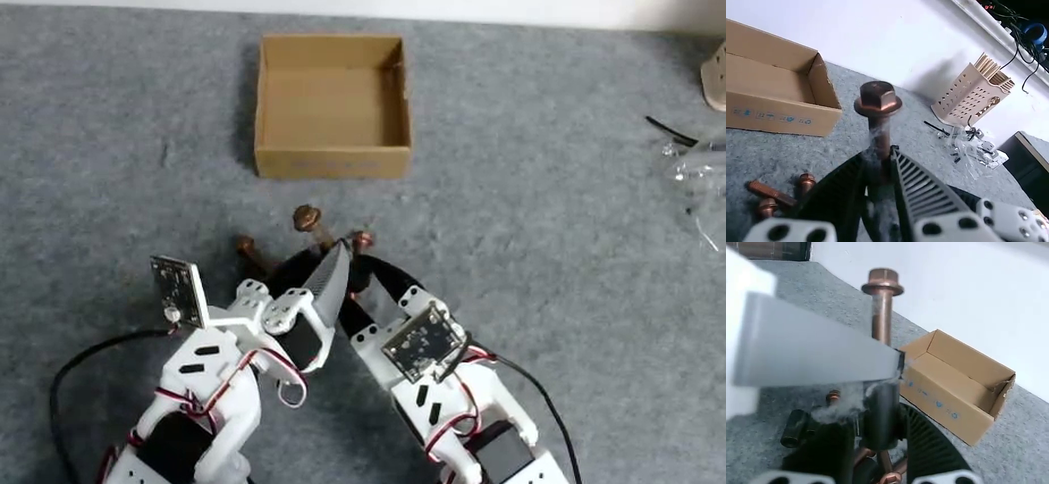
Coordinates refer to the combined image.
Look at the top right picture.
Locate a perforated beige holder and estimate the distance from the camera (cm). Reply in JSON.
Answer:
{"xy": [970, 96], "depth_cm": 60.9}

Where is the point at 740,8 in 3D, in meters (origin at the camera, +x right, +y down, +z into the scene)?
(-0.237, -0.180, 0.364)

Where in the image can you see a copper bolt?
(877,101)

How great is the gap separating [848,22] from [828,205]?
1.438ft

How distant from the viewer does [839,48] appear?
0.490 metres

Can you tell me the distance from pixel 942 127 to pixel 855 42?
1.010 feet

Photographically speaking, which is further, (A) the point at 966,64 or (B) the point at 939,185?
(A) the point at 966,64

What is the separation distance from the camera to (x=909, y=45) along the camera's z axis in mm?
562

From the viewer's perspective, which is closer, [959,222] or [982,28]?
[959,222]

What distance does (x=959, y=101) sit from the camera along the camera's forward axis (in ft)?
2.007

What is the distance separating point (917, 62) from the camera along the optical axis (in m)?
0.612

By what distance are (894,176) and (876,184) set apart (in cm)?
1.8

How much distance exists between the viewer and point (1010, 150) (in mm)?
1115

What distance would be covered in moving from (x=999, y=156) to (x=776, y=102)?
555mm

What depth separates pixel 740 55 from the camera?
33.5 centimetres

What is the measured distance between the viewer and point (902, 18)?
50.5 cm

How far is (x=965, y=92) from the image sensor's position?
1.972 ft

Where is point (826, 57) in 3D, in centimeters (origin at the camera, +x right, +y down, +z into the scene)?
(-13.3, -13.5, 49.3)

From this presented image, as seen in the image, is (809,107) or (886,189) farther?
(809,107)
